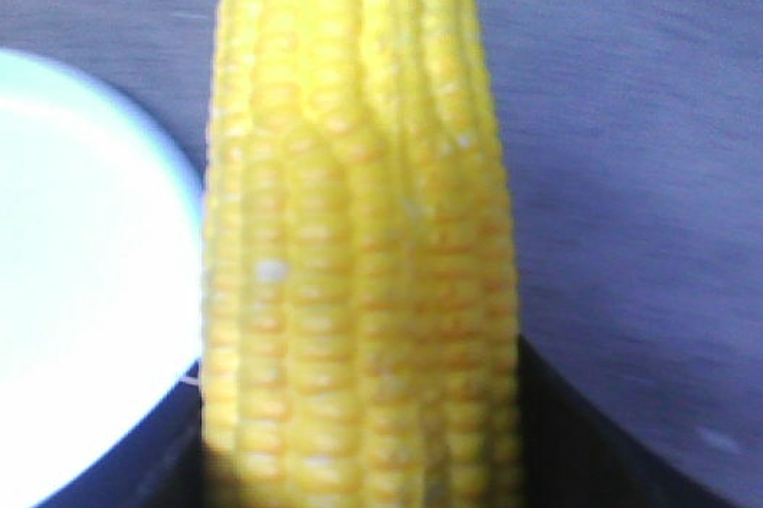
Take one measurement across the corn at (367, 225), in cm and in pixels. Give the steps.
Actual size: about 4.2 cm
Edge pixels: (205, 227), (512, 225)
Apparent size = sqrt((512 - 205)^2 + (227 - 225)^2) = 307 px
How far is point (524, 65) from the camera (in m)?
0.274
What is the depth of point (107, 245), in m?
0.250
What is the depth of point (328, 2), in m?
0.095
